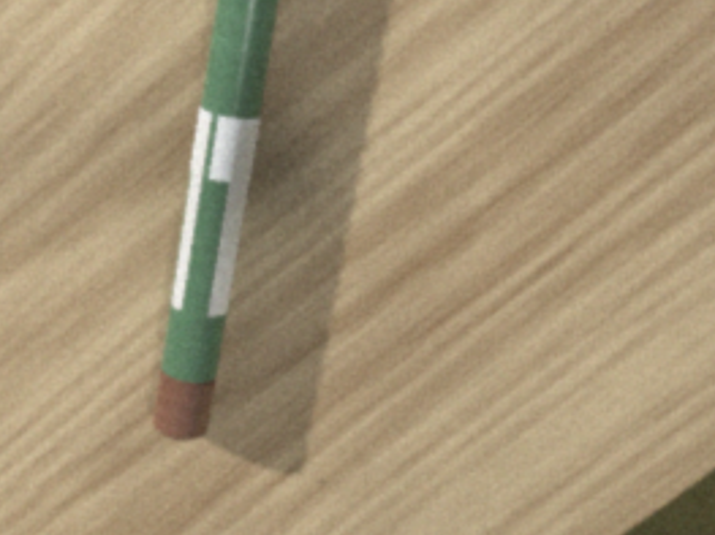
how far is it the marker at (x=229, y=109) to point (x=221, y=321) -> Roughly 4.4 cm in a straight line.
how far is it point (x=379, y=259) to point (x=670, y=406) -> Roughly 7.2 cm in a straight line.
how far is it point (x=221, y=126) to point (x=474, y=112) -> Roughly 5.1 cm in a straight line.
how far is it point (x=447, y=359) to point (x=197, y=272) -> Roughly 5.8 cm in a straight line.
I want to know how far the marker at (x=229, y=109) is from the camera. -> 23.6 cm from the camera.
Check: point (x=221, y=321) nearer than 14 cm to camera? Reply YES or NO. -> NO
